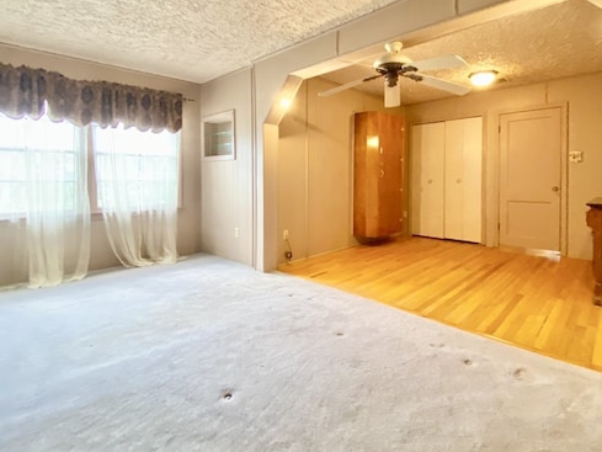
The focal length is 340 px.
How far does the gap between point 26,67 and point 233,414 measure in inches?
159

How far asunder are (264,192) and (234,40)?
1608mm

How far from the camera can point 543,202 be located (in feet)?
15.2

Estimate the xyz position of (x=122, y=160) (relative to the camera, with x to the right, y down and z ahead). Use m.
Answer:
(-2.13, -0.79, 4.30)

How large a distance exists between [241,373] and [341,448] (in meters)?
0.77

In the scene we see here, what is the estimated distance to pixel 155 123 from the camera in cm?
448

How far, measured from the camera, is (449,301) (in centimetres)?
295

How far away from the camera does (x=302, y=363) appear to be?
2.03 meters

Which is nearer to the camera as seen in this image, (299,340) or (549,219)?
(299,340)

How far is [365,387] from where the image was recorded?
1775 millimetres

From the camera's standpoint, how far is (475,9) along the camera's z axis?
2.09 metres

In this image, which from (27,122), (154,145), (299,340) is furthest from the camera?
(154,145)

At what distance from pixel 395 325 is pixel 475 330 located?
0.58 metres

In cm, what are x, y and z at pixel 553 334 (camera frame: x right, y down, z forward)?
(181, 77, 225)

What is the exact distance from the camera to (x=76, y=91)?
394 centimetres

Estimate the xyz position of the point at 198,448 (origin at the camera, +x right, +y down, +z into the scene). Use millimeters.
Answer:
(-402, 900, 1426)

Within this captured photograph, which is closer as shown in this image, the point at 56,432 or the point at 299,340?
the point at 56,432

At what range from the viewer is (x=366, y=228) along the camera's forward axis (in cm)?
520

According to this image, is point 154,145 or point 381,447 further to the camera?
point 154,145

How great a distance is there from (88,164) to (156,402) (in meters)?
3.34

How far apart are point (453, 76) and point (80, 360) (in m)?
4.93

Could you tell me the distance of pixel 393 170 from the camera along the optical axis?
542 centimetres

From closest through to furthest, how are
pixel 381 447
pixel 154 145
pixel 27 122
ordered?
pixel 381 447
pixel 27 122
pixel 154 145
